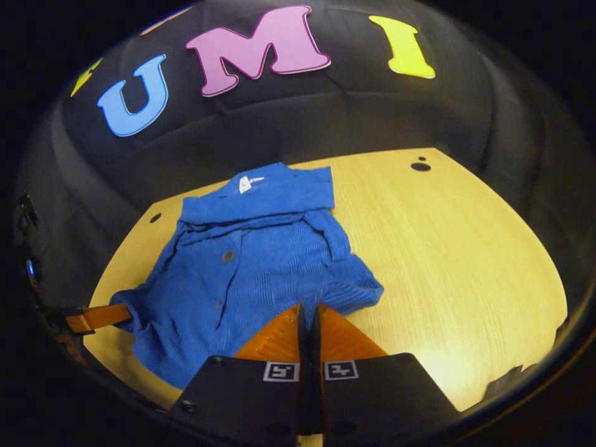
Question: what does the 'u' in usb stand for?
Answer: universal

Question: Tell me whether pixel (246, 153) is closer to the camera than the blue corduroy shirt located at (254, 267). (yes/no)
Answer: No

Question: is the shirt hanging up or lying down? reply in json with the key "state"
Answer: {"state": "lying down"}

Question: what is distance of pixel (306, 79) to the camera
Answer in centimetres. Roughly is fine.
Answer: 37cm or so.

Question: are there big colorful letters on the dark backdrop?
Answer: yes, there are

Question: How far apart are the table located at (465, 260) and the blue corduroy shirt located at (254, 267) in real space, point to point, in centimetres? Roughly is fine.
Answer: The distance is about 30cm.

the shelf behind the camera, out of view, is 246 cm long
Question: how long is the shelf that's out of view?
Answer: 246 cm

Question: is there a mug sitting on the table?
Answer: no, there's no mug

